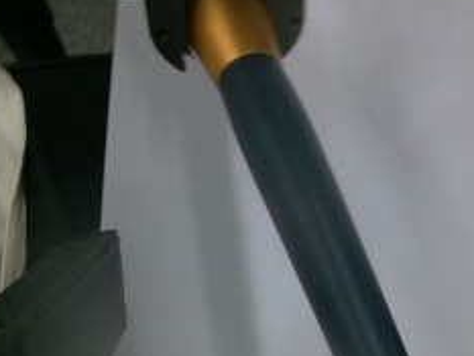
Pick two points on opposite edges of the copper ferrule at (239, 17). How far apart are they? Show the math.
True size ~ 2.1 cm
Opposite edges: (192, 38), (265, 7)
Size in the image = sqrt((265 - 192)**2 + (38 - 7)**2) = 79 px
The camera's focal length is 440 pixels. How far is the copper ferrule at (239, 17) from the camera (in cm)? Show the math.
Distance from the camera = focal length * true size / size in the image = 440 * 2.1 / 79 = 11.7 cm
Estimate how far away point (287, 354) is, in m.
0.177
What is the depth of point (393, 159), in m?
0.198
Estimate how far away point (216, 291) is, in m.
0.185
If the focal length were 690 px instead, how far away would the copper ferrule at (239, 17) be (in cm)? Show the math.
Distance from the camera = focal length * true size / size in the image = 690 * 2.1 / 79 = 18.3 cm
